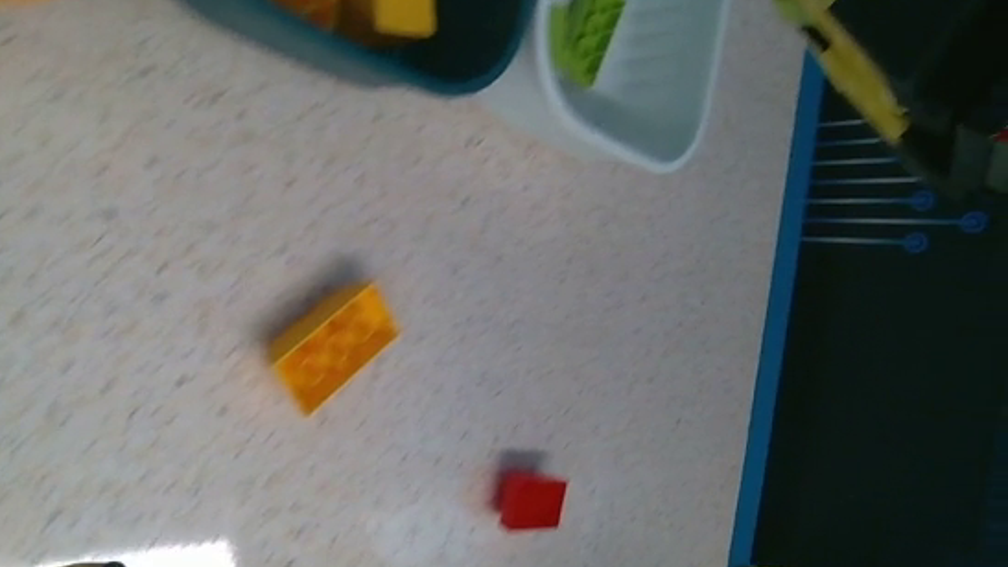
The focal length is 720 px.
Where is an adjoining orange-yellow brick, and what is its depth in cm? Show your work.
Pixel: (351, 326)
Opposite edges: (284, 383), (385, 300)
Apparent span = √((385 − 284)² + (383 − 300)²) = 131 px
Physical span ≈ 6.3 cm
Depth = focal length × physical span / apparent span = 720 × 6.3 / 131 = 34.6 cm
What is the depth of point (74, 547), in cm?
28.4
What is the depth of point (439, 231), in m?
0.385
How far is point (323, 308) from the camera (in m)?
0.332
